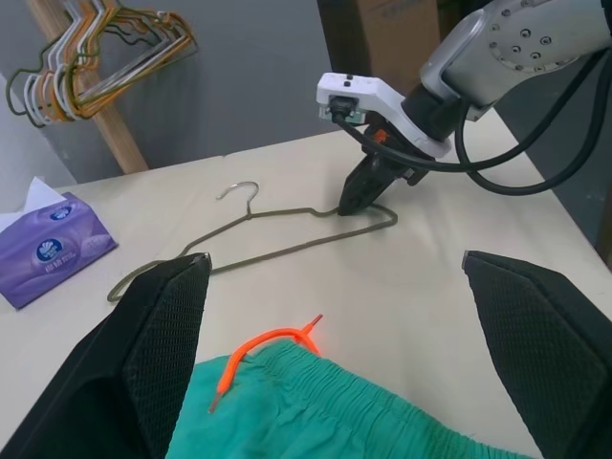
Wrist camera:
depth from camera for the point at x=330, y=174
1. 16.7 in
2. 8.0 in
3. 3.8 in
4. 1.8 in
1
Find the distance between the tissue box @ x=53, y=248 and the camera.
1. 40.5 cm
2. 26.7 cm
1
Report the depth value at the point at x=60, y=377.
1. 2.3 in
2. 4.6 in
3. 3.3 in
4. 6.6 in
1
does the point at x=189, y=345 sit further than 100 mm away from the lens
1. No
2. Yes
1
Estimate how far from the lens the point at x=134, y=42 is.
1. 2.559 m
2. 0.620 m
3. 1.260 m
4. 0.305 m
2
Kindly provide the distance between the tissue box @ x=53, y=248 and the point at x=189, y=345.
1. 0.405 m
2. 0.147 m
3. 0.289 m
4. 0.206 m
1
